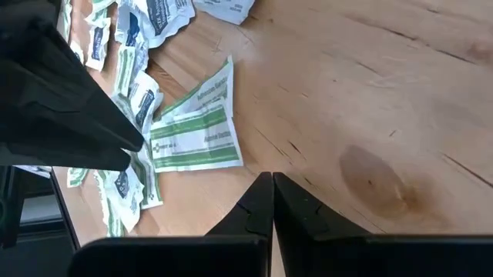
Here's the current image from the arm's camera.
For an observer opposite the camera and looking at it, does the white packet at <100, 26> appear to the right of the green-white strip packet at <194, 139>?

Yes

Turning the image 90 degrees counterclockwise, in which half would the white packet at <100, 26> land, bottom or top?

Bottom

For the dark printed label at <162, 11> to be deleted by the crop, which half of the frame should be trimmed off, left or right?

Left

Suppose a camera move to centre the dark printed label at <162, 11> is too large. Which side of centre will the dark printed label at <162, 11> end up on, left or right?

Right

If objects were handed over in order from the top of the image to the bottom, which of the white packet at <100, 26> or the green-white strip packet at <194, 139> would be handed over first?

The white packet

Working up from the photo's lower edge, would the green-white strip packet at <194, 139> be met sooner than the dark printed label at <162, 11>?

Yes

